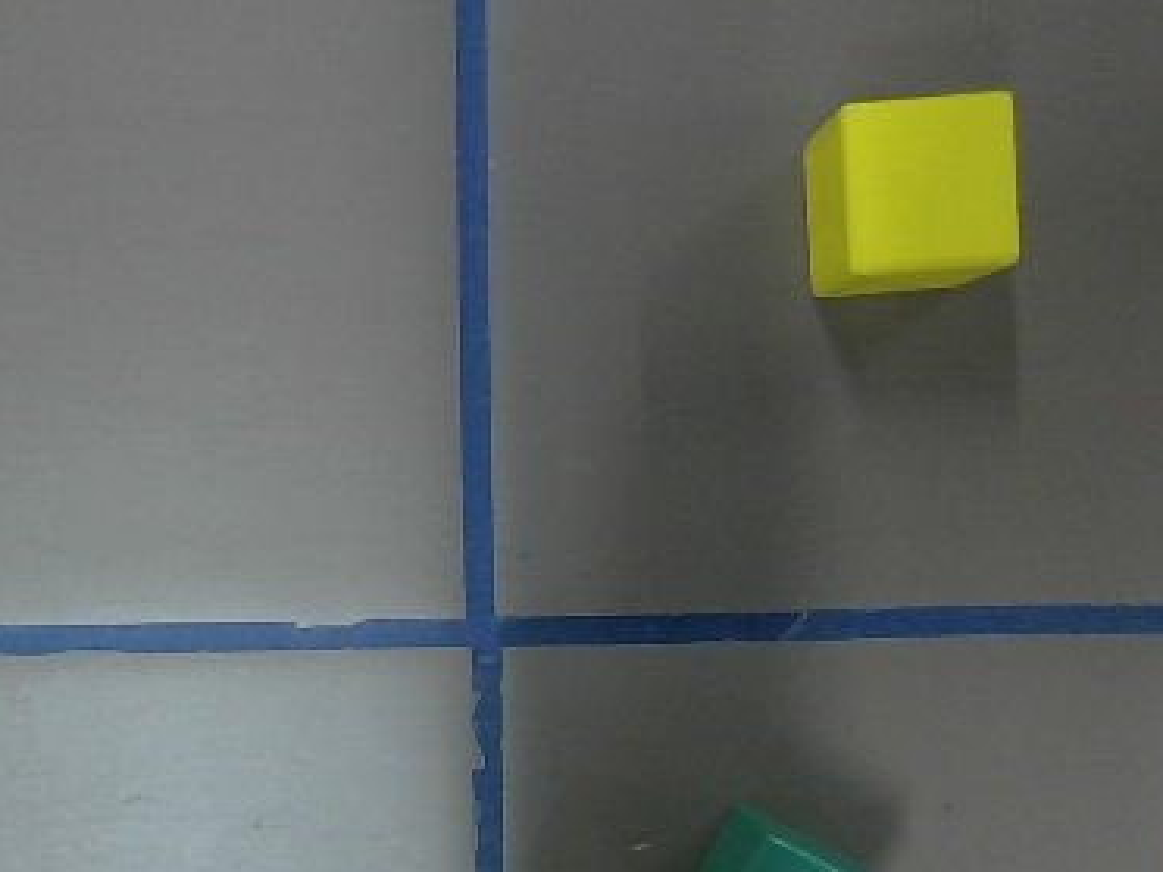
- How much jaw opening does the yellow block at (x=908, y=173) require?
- It's about 6 centimeters across.
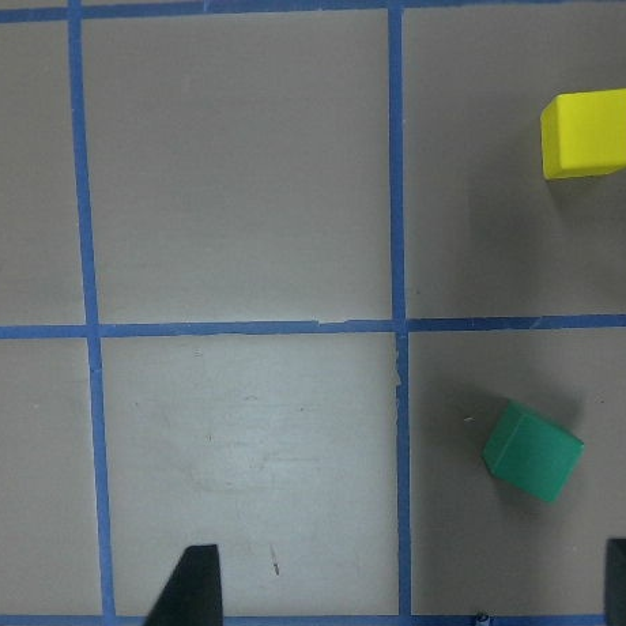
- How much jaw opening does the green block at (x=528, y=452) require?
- It's about 6 centimeters across.
